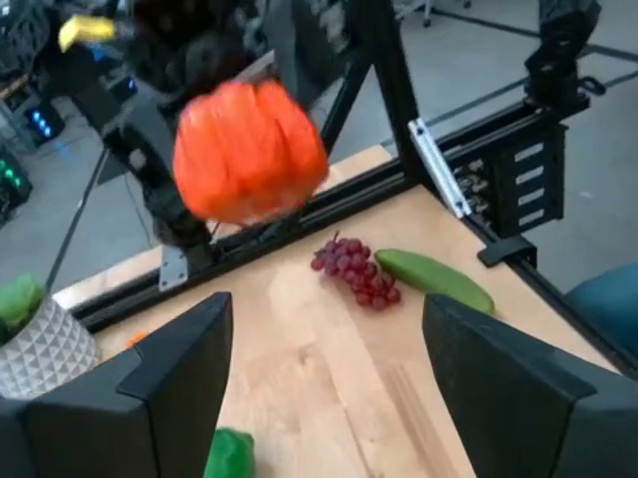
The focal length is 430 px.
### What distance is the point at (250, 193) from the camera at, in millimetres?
201 millimetres.

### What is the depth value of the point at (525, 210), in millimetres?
750 millimetres.

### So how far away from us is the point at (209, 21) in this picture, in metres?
0.268 metres.

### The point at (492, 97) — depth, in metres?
2.744 metres.

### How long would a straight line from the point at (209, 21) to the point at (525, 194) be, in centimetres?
62.4 centimetres.

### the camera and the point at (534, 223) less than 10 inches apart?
No.

